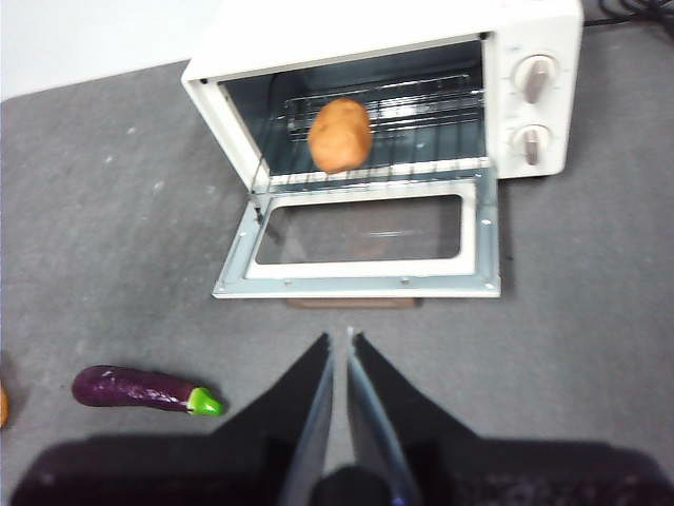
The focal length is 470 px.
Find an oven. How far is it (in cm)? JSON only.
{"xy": [464, 84], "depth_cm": 58.2}
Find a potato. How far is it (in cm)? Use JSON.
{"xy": [340, 137], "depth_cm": 46.8}
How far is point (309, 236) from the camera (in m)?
0.571
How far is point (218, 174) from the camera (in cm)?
67.8
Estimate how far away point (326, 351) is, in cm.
11.5
